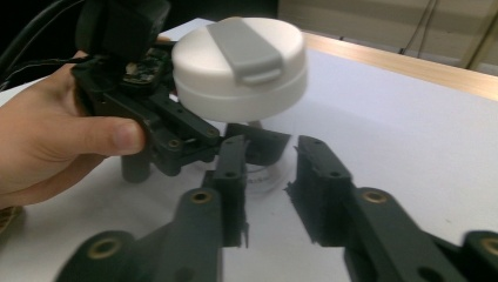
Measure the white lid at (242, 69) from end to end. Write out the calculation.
Real size ≈ 7.2 cm
Edges: (174, 69), (305, 69)
Size in the image = 305 - 174 = 131 px
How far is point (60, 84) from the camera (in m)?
0.16
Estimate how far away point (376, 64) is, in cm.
38.5
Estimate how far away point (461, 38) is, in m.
1.09
